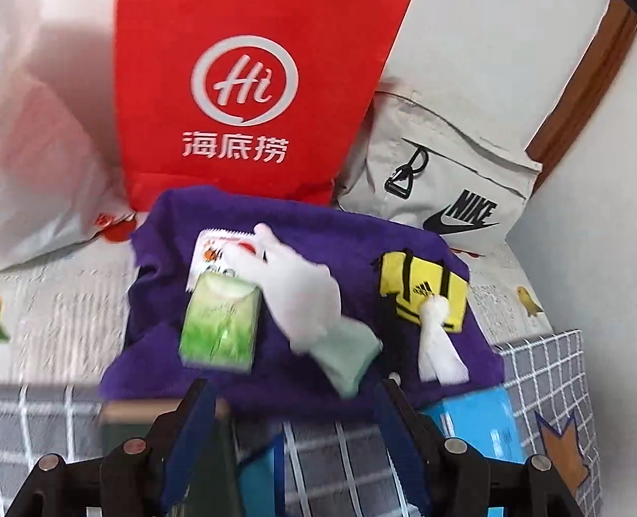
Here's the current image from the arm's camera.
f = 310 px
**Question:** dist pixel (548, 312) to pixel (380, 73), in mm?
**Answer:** 633 millimeters

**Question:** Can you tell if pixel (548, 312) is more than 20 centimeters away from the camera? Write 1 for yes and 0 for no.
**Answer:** 1

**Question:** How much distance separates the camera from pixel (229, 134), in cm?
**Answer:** 25.8 centimeters

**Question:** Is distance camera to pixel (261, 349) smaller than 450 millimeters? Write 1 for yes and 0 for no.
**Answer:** 1

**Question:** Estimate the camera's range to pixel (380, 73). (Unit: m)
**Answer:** 0.239 meters

